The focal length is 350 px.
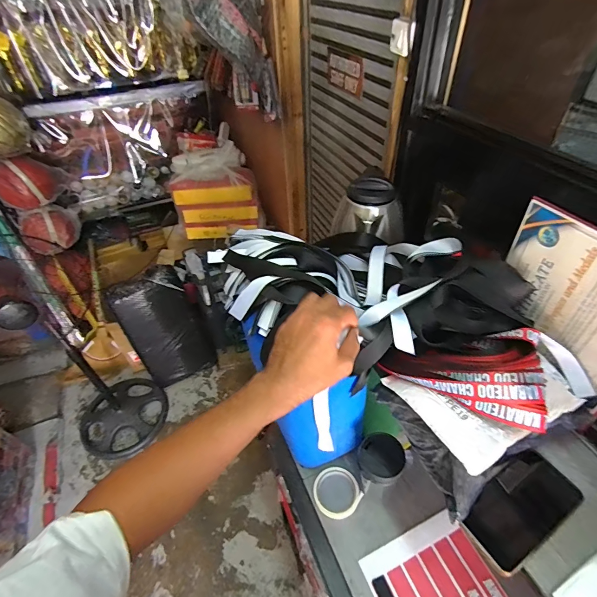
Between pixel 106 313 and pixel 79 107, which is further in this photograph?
pixel 106 313

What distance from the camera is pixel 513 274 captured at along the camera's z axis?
52.8 centimetres

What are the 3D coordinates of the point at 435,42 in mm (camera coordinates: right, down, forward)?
(221, -412, 570)

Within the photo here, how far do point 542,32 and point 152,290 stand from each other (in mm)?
2534

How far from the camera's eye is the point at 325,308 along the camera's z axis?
429 millimetres

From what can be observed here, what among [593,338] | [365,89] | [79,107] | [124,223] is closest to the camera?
[593,338]

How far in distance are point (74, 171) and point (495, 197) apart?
198.3 cm

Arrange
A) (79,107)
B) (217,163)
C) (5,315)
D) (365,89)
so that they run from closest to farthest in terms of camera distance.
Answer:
(365,89) → (5,315) → (217,163) → (79,107)

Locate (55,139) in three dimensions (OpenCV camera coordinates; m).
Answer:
(-1.164, -0.763, 1.696)

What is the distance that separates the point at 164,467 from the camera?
1.175 feet

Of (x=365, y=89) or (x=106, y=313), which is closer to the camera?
(x=365, y=89)

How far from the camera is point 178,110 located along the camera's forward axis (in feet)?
6.739

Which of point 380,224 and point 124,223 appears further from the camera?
point 124,223

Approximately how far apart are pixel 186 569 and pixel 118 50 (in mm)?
2207

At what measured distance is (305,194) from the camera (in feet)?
4.750

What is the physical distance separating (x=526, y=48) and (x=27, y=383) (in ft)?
11.368

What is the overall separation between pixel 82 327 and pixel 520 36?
3.129 meters

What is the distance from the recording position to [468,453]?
42.0 cm

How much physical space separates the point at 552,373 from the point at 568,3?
237.9cm

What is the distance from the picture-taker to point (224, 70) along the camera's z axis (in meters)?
1.394

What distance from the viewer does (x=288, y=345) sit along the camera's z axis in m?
0.405

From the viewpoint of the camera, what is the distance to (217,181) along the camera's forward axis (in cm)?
142.5

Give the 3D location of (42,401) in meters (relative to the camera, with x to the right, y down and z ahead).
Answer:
(-1.293, 0.520, 1.789)
